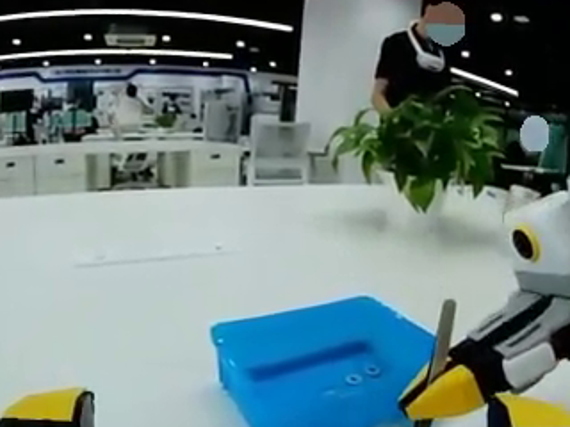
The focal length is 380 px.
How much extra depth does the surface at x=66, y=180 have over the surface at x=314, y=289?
182.3 centimetres.
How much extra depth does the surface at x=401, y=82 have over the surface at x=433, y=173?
86.8 centimetres.
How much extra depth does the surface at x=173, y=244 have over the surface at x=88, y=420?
56.0 centimetres.
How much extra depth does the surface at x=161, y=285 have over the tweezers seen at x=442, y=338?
26.7 centimetres.
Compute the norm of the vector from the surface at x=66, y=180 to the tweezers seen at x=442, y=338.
270.0 centimetres.
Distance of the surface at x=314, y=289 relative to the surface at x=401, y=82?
139.0 centimetres.
